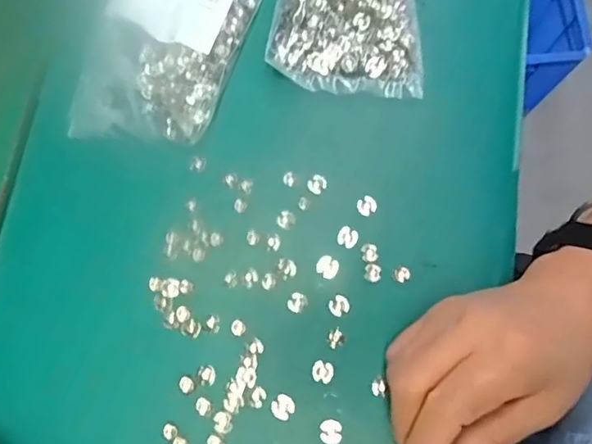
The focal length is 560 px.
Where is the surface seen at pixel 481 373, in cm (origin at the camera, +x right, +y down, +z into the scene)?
(7.9, 6.5, 23.9)

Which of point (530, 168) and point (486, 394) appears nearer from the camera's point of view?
point (486, 394)

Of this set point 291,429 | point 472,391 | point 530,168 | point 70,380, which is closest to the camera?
point 472,391

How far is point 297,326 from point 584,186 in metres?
1.289

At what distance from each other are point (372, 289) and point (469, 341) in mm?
79

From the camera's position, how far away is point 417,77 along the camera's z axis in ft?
1.144

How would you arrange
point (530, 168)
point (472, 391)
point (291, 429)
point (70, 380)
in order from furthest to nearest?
1. point (530, 168)
2. point (70, 380)
3. point (291, 429)
4. point (472, 391)

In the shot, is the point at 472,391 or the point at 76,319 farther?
the point at 76,319

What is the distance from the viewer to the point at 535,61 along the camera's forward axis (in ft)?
3.108

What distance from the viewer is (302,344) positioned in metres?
0.317

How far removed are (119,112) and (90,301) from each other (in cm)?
11.9

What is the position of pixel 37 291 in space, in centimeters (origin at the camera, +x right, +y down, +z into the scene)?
(-15.7, 4.2, 34.2)

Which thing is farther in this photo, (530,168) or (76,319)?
(530,168)

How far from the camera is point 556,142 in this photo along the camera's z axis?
1371mm

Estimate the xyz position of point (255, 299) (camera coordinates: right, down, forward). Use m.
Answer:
(-0.023, 0.045, 0.323)

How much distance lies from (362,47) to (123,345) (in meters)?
0.240

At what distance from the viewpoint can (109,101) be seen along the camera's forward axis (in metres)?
0.326

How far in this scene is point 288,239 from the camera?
331 mm

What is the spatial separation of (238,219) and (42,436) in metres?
0.164

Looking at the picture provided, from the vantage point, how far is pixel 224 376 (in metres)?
0.314

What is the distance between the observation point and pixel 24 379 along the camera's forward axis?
325 mm

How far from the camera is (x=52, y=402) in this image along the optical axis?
1.070ft

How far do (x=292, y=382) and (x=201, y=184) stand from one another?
0.128 metres
